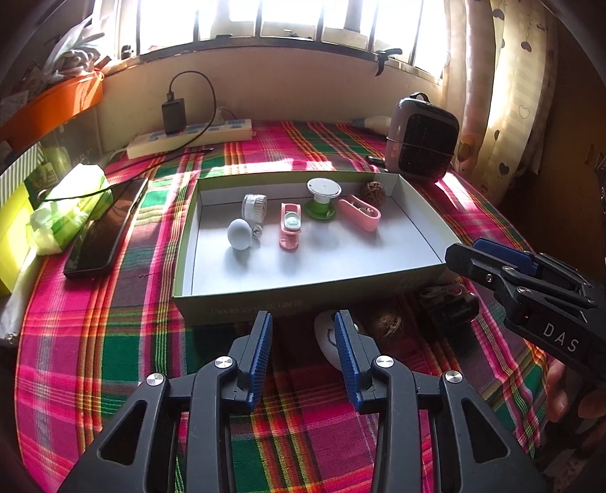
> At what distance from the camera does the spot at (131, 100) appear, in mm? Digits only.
323
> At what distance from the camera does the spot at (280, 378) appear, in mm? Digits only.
132
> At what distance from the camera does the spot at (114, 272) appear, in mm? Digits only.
165
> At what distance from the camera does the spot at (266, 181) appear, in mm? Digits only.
234
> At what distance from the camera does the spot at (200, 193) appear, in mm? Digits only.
221
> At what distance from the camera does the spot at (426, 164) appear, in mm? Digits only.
307
